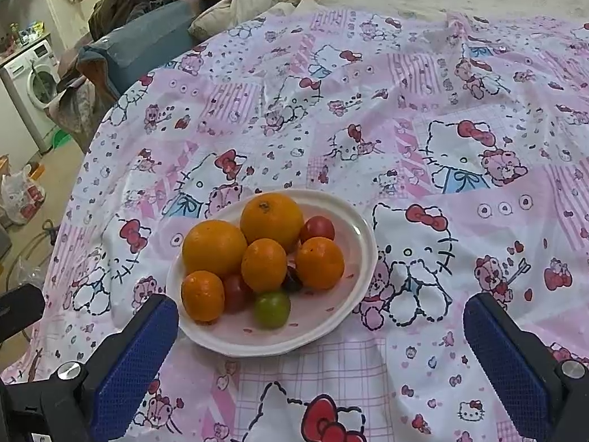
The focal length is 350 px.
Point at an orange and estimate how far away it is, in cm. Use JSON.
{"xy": [320, 259], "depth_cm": 28.7}
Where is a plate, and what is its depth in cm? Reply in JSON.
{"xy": [317, 312], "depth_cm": 28.1}
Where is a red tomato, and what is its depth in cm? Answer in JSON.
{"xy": [317, 226], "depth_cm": 33.1}
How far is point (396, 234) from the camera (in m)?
0.313
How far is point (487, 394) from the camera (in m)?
0.187
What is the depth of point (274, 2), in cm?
90.4
